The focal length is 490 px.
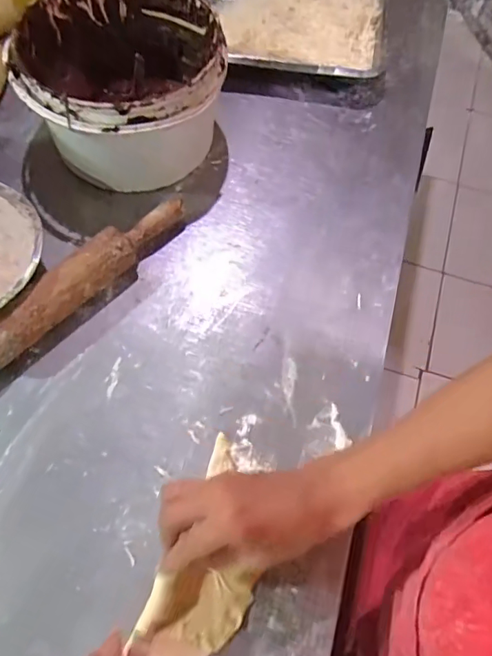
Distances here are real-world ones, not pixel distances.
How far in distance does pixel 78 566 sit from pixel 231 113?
60.9 centimetres

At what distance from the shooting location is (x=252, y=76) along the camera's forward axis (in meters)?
0.726

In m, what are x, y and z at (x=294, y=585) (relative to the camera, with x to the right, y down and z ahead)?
(0.044, 0.237, 0.447)

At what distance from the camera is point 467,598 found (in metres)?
0.333

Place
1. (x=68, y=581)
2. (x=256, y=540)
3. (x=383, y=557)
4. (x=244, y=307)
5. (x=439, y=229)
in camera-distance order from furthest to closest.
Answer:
(x=439, y=229), (x=383, y=557), (x=244, y=307), (x=68, y=581), (x=256, y=540)

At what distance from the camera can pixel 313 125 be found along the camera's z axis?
70.8cm

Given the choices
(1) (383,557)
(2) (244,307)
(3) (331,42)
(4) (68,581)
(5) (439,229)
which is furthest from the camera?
(5) (439,229)

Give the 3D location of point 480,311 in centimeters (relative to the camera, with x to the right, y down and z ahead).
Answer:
(77.7, -5.3, 165.2)

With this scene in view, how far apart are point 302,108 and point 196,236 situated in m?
0.278

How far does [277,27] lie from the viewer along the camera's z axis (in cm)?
73.2

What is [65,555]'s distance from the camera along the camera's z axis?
17.62 inches

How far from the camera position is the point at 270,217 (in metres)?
0.637

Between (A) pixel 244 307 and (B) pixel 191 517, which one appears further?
(A) pixel 244 307

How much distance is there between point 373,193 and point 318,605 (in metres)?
0.497

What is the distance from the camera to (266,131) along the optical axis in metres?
0.696

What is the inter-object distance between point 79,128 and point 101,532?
1.353 ft

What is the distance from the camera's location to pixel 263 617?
43.5 cm

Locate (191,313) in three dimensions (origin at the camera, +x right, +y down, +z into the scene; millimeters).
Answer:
(-63, -17, 563)

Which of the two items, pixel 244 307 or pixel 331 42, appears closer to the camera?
pixel 244 307

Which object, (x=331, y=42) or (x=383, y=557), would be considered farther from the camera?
(x=331, y=42)

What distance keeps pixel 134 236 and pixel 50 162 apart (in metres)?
0.184

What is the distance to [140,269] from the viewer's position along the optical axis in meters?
0.585

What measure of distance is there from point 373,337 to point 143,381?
10.33 inches
